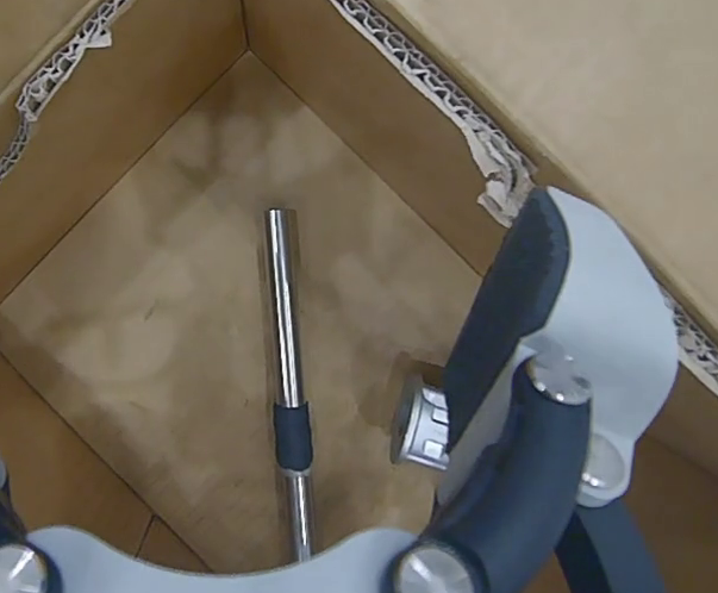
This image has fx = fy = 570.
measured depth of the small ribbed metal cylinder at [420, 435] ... 30.6 cm
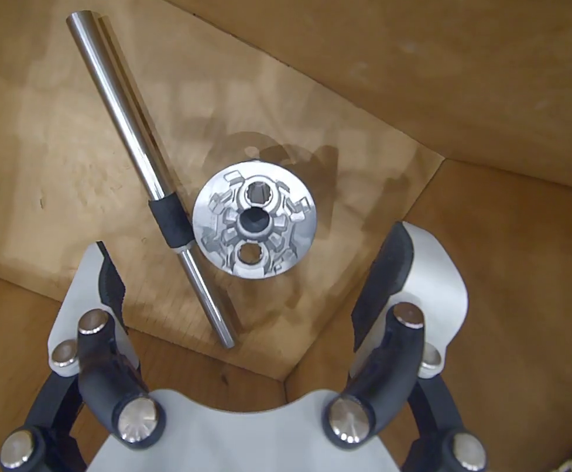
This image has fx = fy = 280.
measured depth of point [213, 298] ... 19.8 cm
